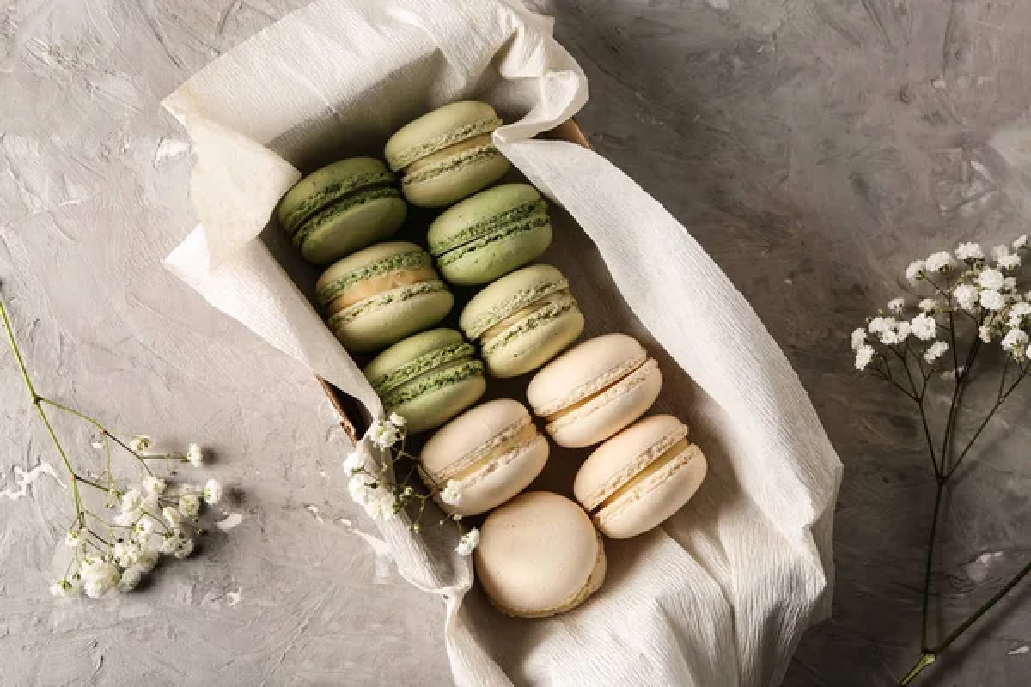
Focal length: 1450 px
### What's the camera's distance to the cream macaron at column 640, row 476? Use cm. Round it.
roughly 50 cm

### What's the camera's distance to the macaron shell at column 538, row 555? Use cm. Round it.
roughly 50 cm

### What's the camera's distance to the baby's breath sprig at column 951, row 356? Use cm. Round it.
roughly 56 cm

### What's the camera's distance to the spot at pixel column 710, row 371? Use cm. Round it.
roughly 50 cm

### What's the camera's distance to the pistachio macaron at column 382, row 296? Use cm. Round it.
roughly 49 cm

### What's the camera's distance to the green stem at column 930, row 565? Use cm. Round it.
roughly 56 cm

